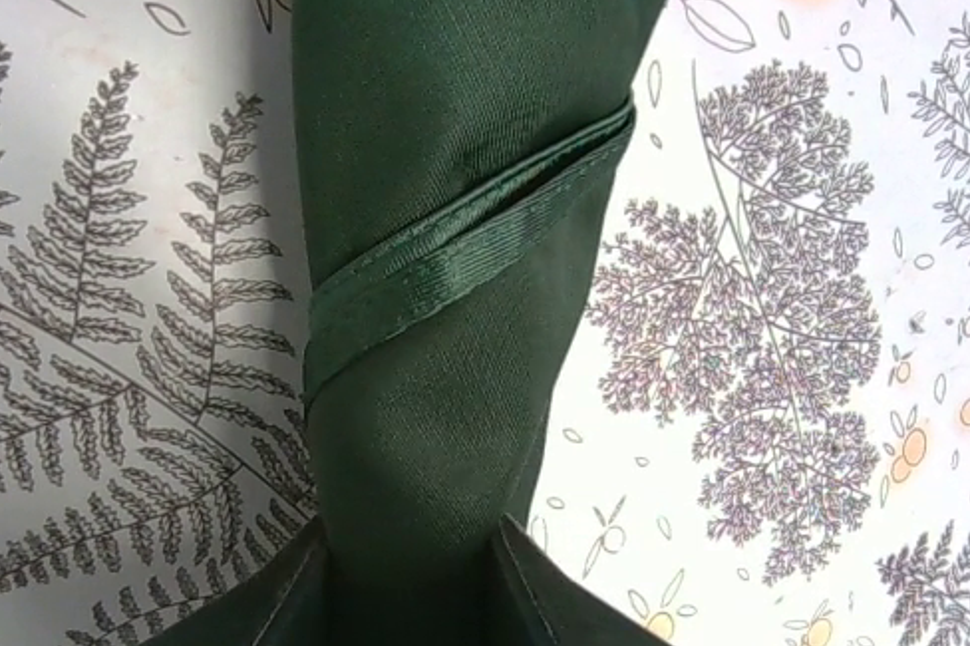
Input: Hey, is the dark green napkin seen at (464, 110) within 2.2 inches of your fingertips right now? Reply YES or NO.
Output: NO
